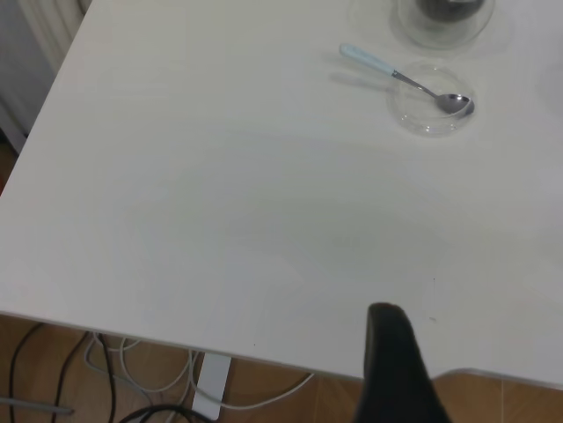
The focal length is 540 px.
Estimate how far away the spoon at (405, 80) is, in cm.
57.0
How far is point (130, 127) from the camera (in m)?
0.551
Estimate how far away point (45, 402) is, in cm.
116.2
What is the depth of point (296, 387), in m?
1.167
